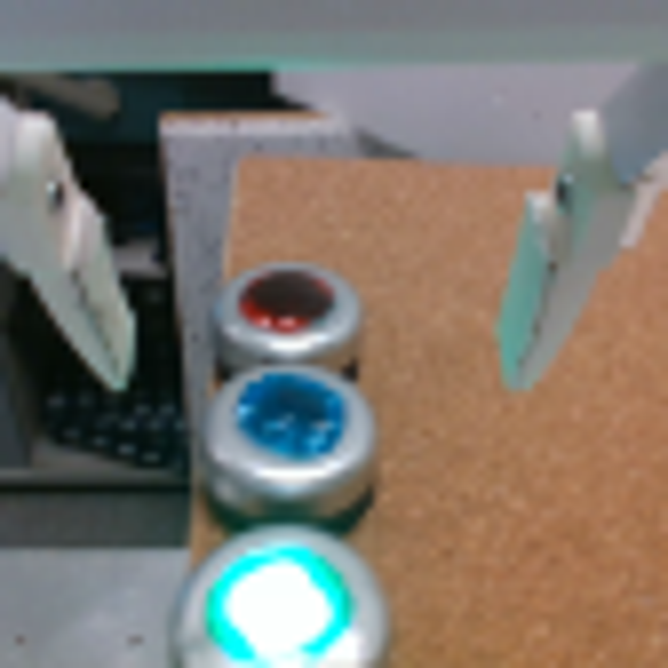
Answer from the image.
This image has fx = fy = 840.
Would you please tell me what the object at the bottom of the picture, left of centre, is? It is a round silver-rimmed button with a brightly glowing white and green-cyan centre.
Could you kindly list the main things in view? In view are three silver-rimmed buttons, a brown cork-like board, two pale gripper fingers, and what looks like a dark keyboard in the background.
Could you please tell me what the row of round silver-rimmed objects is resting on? A brown cork-like surface
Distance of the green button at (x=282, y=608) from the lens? The camera is 261 mm from the green button at (x=282, y=608).
